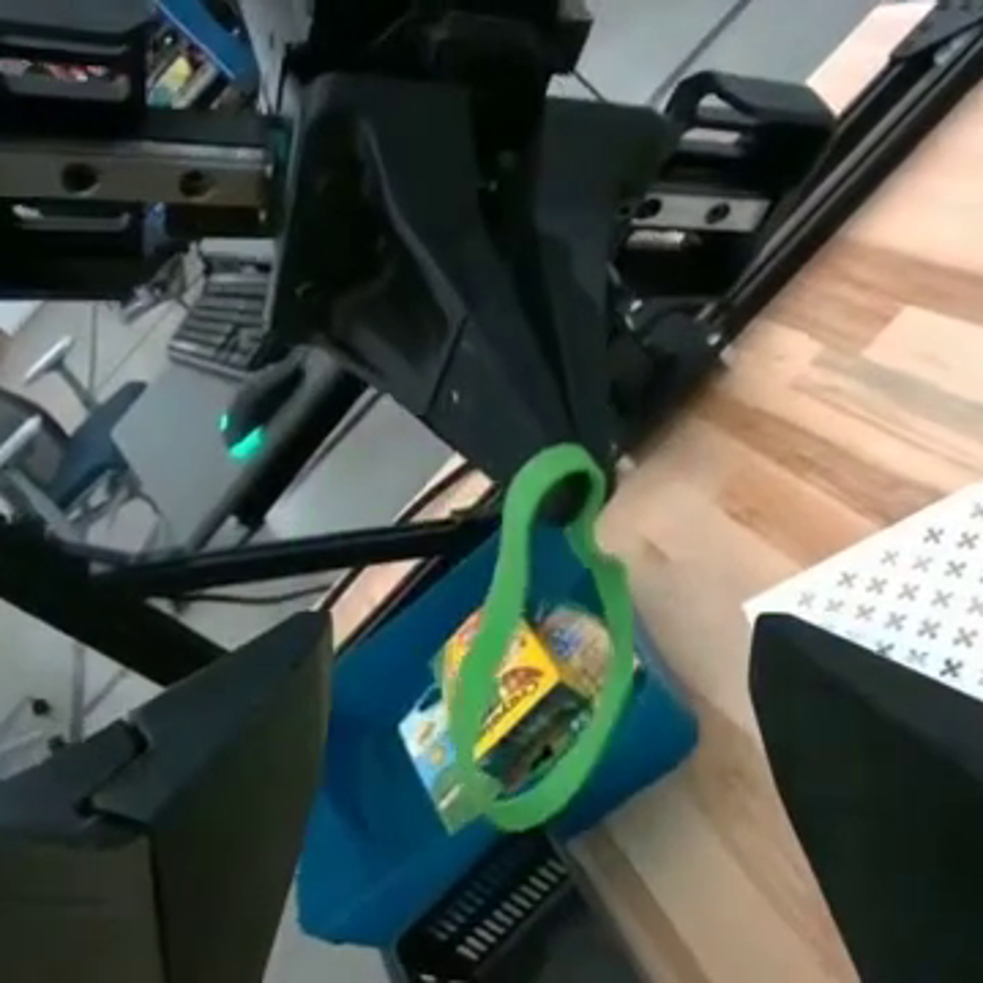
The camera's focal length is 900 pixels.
How deep is the black basket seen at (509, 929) relative to the fingertips, in the gripper's pointing direction in centimetres? Roughly is fine. Say it as you would aloud.
Answer: Twenty-seven centimetres
In the hand cam, gripper up or down to aim squarely at the black basket?
Answer: Down
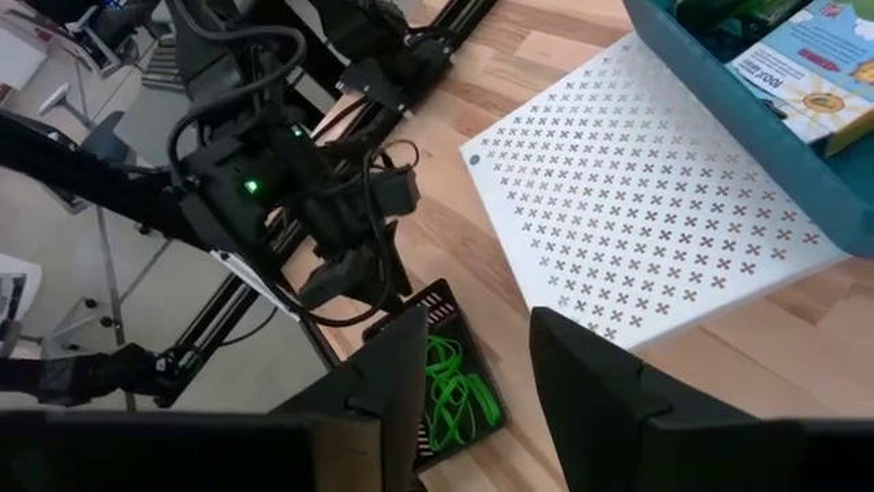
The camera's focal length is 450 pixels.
How deep is the black basket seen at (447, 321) relative to the fingertips, in the gripper's pointing direction in centimetres? Roughly is fine. Say it as you would aloud.
Answer: Thirty-three centimetres
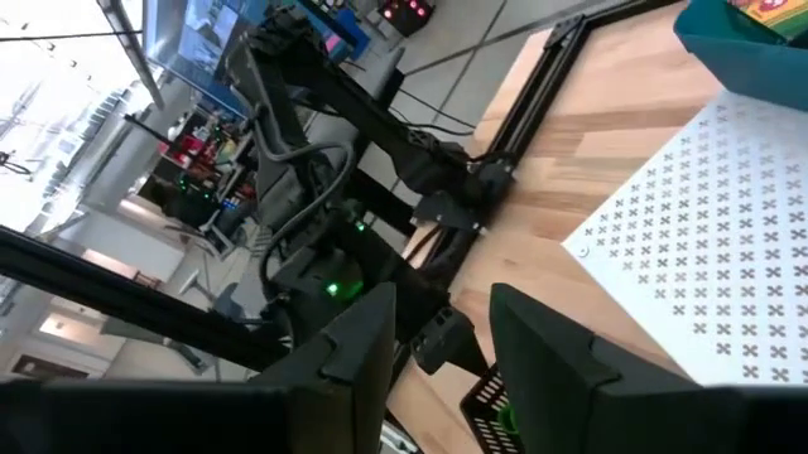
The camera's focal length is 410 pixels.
How deep is the black basket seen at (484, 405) relative to the fingertips, in the gripper's pointing direction in centimetres? Roughly is fine. Say it as you would aloud.
Answer: Twenty-five centimetres
